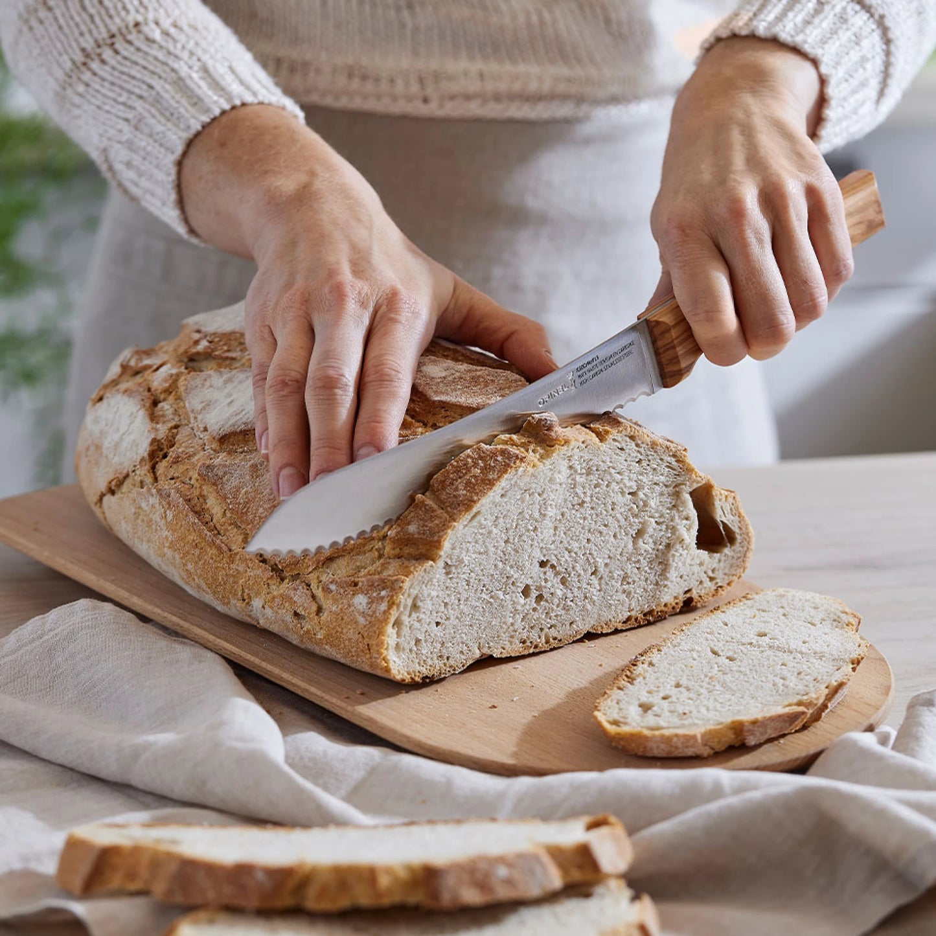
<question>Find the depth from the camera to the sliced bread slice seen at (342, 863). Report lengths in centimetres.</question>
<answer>54.4 centimetres.</answer>
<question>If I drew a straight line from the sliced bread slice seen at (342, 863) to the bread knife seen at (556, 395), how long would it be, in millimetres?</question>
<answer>247 millimetres.</answer>
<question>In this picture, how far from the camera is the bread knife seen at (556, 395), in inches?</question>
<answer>28.6 inches.</answer>
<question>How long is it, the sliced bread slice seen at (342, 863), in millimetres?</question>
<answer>177 millimetres.</answer>
